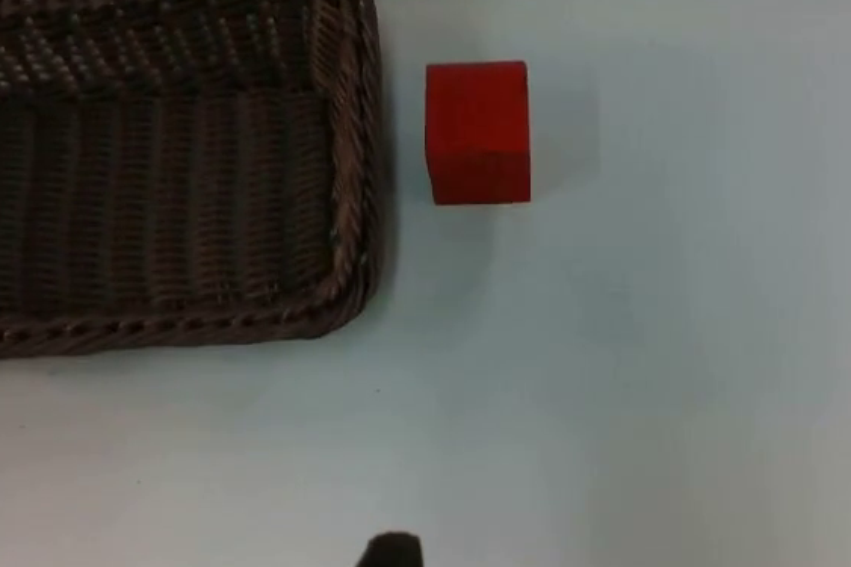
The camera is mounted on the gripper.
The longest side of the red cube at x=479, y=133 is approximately 65 mm.
